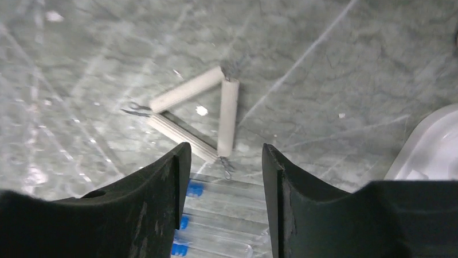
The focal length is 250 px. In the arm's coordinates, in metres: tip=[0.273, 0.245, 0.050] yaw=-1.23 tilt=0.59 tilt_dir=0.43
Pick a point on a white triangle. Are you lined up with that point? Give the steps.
White triangle: at (228, 114)
Spot straight below the gripper: (231, 133)
Gap right in the image ~ -0.001 m
Gap up in the image ~ 0.014 m
Image right, in the arm's axes = (cos(yaw), sin(yaw)) = (cos(-1.23), sin(-1.23)) = (0.334, -0.942)
Image up, in the arm's axes = (-sin(yaw), cos(yaw)) = (0.942, 0.334)
Move = gap right * image right + gap up * image up = -0.001 * (0.334, -0.942) + 0.014 * (0.942, 0.334) = (0.013, 0.006) m
New position = tip + move = (0.273, 0.245) + (0.013, 0.006) = (0.286, 0.251) m
Distance to move = sqrt(0.013**2 + 0.006**2) = 0.014 m
Lined up (within 0.02 m)? 0.014 < 0.02, so yes
